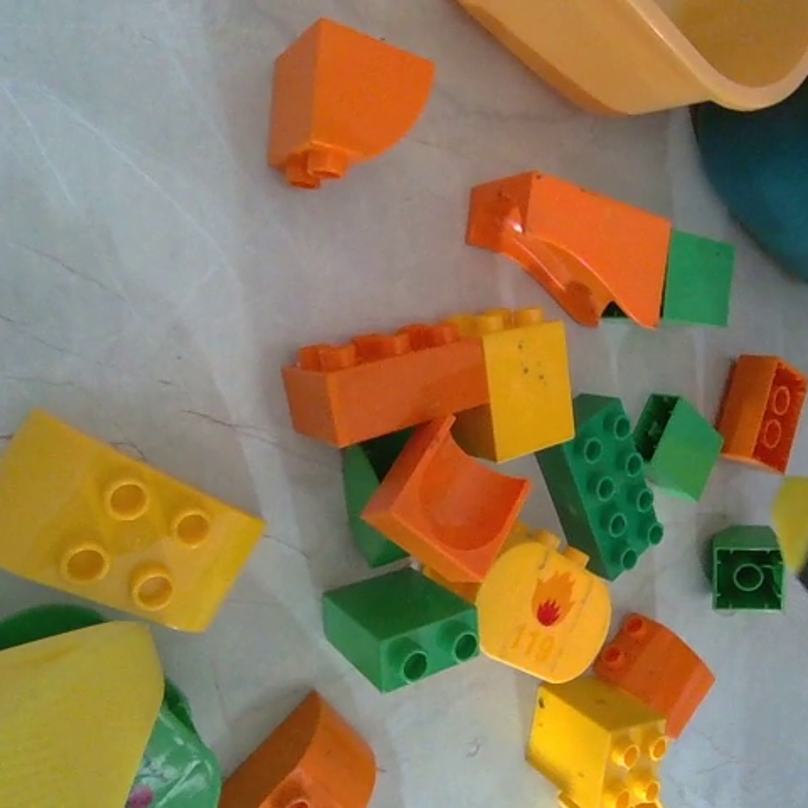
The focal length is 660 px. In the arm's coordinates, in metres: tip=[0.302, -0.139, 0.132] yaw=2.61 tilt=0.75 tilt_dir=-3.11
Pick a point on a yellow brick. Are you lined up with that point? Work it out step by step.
Yellow brick: at (76, 517)
Where the gripper would land if lowered straight down: (252, 519)
Error right in the picture ≈ -0.039 m
Error up in the picture ≈ 0.006 m
Picture right, in the arm's axes = (cos(yaw), sin(yaw)) = (cos(2.61), sin(2.61)) = (-0.862, 0.507)
Picture up, in the arm's axes = (-sin(yaw), cos(yaw)) = (-0.507, -0.862)
Move = error right * picture right + error up * picture up = -0.039 * (-0.862, 0.507) + 0.006 * (-0.507, -0.862) = (0.031, -0.025) m
Goal = tip + move = (0.302, -0.139) + (0.031, -0.025) = (0.333, -0.164) m
Length of the move = sqrt(0.031^2 + (-0.025)^2) = 0.040 m
Lined up (within 0.02 m)? 0.040 >= 0.02, so no
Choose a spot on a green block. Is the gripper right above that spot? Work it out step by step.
Green block: at (398, 627)
Where the gripper would land if lowered straight down: (252, 519)
Error right in the picture ≈ 0.033 m
Error up in the picture ≈ -0.032 m
Picture right, in the arm's axes = (cos(yaw), sin(yaw)) = (cos(2.61), sin(2.61)) = (-0.862, 0.507)
Picture up, in the arm's axes = (-sin(yaw), cos(yaw)) = (-0.507, -0.862)
Move = error right * picture right + error up * picture up = 0.033 * (-0.862, 0.507) + (-0.032) * (-0.507, -0.862) = (-0.012, 0.044) m
Goal = tip + move = (0.302, -0.139) + (-0.012, 0.044) = (0.290, -0.095) m
Length of the move = sqrt((-0.012)^2 + 0.044^2) = 0.046 m
Lined up (within 0.02 m)? 0.046 >= 0.02, so no
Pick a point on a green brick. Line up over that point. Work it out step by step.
Green brick: at (746, 554)
Where the gripper would land if lowered straight down: (252, 519)
Error right in the picture ≈ 0.228 m
Error up in the picture ≈ -0.054 m
Picture right, in the arm's axes = (cos(yaw), sin(yaw)) = (cos(2.61), sin(2.61)) = (-0.862, 0.507)
Picture up, in the arm's axes = (-sin(yaw), cos(yaw)) = (-0.507, -0.862)
Move = error right * picture right + error up * picture up = 0.228 * (-0.862, 0.507) + (-0.054) * (-0.507, -0.862) = (-0.169, 0.162) m
Goal = tip + move = (0.302, -0.139) + (-0.169, 0.162) = (0.133, 0.023) m
Length of the move = sqrt((-0.169)^2 + 0.162^2) = 0.234 m
Already lined up (within 0.02 m)? 0.234 >= 0.02, so no
